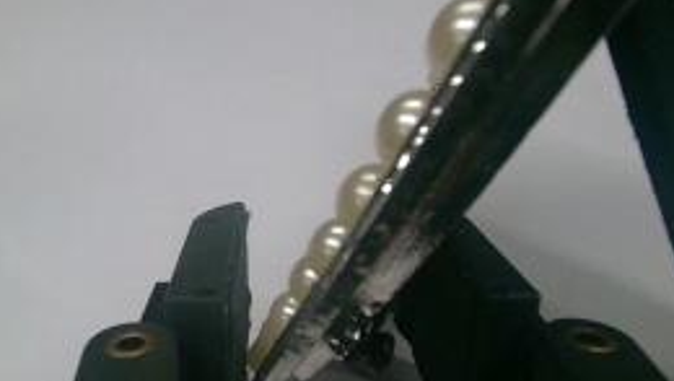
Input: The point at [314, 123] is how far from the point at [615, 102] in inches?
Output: 4.9
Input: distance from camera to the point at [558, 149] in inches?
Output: 8.8
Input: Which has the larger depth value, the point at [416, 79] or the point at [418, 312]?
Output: point at [416, 79]
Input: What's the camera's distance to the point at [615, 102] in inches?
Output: 9.6
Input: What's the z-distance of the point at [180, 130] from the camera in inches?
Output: 9.6
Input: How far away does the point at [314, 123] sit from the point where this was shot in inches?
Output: 9.6
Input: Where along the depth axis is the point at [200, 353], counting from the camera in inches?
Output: 2.8
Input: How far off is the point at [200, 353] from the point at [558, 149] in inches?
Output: 7.3
